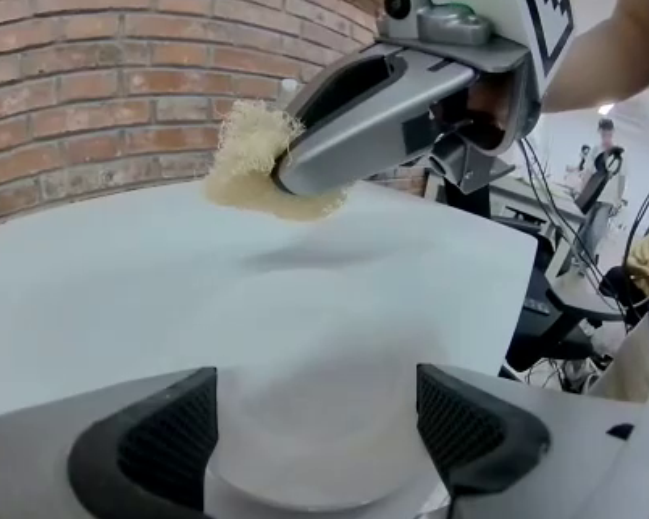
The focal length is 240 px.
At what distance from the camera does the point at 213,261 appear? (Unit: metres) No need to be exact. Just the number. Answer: 0.22
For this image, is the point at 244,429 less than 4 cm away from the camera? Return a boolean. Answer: False
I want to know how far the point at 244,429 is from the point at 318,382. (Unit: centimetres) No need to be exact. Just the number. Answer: 5
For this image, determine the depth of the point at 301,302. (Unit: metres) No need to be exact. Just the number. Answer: 0.18
